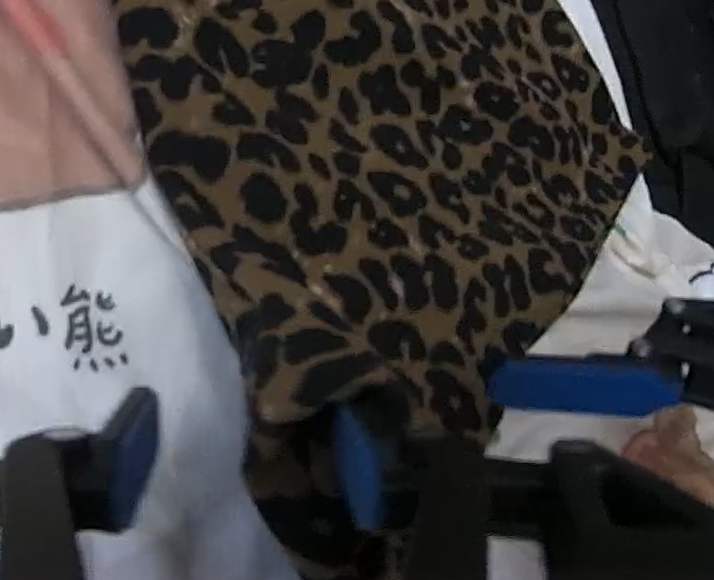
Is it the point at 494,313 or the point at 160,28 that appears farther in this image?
the point at 494,313

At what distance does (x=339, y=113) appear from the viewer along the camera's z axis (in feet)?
0.839

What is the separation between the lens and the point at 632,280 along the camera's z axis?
0.368 metres

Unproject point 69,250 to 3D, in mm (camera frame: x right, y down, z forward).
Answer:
(-84, -11, 186)

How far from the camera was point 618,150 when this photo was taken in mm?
381

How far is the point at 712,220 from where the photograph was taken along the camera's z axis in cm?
45.8

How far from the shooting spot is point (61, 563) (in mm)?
65

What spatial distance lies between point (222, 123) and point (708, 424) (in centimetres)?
36.5

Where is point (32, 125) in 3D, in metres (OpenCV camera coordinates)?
(-0.100, -0.051, 0.187)

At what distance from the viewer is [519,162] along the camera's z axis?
321 millimetres

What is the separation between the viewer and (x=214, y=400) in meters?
0.204

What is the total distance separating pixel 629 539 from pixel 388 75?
23.5cm

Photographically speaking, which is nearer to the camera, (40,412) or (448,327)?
(40,412)

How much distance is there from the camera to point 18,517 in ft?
0.235

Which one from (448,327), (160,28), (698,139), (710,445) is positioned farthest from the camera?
(698,139)

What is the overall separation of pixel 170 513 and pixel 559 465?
0.132 metres

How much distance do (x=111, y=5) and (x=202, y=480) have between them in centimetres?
15.8

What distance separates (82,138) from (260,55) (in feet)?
0.246

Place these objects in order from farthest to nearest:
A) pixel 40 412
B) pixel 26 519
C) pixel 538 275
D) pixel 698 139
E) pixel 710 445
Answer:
pixel 698 139
pixel 710 445
pixel 538 275
pixel 40 412
pixel 26 519

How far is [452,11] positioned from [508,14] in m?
0.045

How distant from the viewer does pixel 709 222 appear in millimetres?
454

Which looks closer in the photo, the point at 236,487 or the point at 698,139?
the point at 236,487

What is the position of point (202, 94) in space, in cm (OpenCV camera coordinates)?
(-4.8, -6.2, 20.4)
